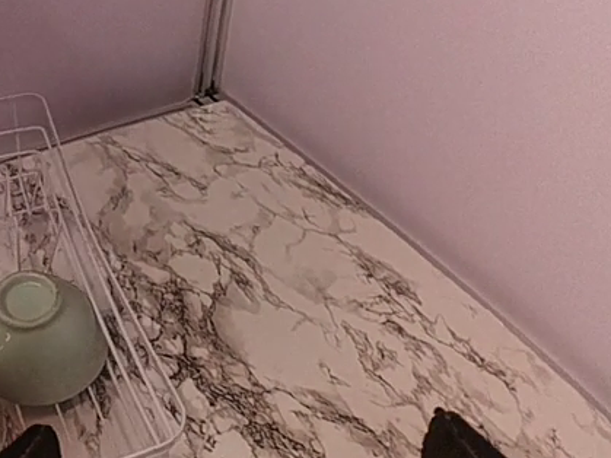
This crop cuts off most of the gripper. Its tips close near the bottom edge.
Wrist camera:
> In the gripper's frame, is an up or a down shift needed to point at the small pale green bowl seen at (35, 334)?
down
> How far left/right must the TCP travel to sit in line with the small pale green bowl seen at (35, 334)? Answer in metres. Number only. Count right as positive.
-0.141
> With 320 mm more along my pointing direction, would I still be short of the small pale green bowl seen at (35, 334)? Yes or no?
No
